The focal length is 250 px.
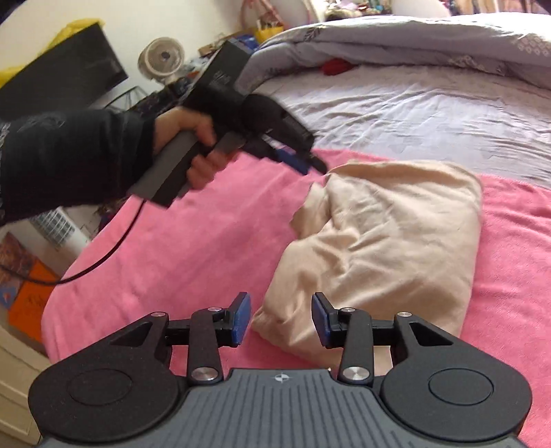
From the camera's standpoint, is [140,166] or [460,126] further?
[460,126]

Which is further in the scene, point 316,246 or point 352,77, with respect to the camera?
point 352,77

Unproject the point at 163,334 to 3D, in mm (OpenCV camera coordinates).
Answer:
(-39, 32, 76)

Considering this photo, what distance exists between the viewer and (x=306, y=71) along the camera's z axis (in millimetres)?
820

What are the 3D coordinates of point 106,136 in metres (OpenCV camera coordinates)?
(-0.160, -0.093, 0.183)

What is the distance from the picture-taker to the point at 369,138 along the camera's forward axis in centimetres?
42.5

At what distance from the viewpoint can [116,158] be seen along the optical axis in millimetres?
196

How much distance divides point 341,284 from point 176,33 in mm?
2220

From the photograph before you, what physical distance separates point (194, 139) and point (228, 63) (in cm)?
8.3

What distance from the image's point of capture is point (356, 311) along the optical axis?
95 millimetres

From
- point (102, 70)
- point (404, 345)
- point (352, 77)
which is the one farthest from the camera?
point (102, 70)

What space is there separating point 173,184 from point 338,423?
23.6 cm

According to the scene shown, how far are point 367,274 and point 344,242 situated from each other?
4.3 centimetres

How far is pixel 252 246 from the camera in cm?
33.3

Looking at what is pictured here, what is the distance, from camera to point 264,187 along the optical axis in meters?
0.412

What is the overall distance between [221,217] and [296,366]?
258mm

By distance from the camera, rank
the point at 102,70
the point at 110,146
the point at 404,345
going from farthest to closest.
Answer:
the point at 102,70, the point at 110,146, the point at 404,345

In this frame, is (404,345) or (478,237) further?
(478,237)

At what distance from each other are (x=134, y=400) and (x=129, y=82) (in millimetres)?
1904

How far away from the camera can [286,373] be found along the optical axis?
0.056m

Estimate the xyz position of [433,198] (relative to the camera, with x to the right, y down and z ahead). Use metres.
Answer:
(0.174, -0.045, 0.257)

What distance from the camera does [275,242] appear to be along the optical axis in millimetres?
326

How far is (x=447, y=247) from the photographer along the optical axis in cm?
20.9
